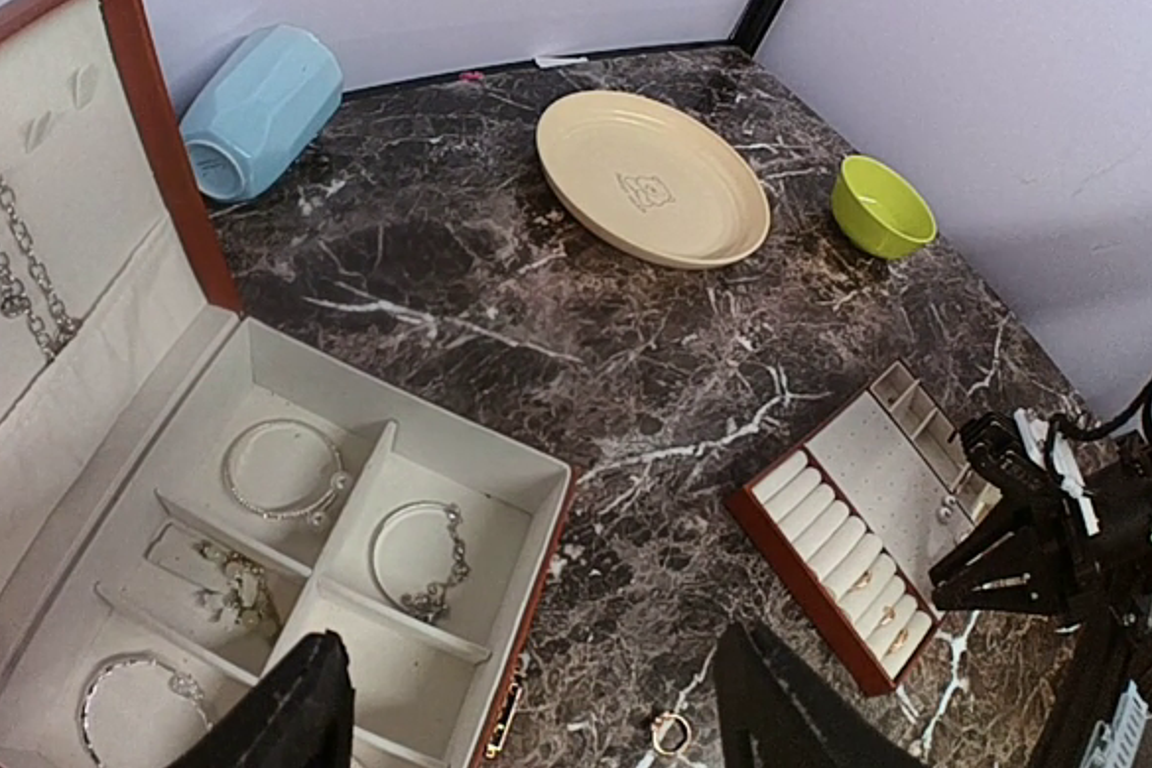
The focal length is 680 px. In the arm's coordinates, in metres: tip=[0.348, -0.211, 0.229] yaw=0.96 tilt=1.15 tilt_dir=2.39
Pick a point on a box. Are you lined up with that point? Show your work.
Box: pixel (85, 479)
Where the gripper would land, going straight down: (395, 740)
Gap right in the picture ≈ -0.139 m
Gap up in the picture ≈ 0.077 m
Picture right, in the arm's axes = (cos(yaw), sin(yaw)) = (cos(0.96), sin(0.96)) = (0.574, 0.819)
Picture up, in the arm's axes = (-sin(yaw), cos(yaw)) = (-0.819, 0.574)
Move = gap right · picture right + gap up · picture up = -0.139 · (0.574, 0.819) + 0.077 · (-0.819, 0.574) = (-0.143, -0.070) m
Target = tip + move = (0.348, -0.211) + (-0.143, -0.070) = (0.205, -0.281) m
Distance to move = √((-0.143)² + (-0.070)²) = 0.159 m
Lined up (within 0.02 m)? 0.159 ≥ 0.02, so no
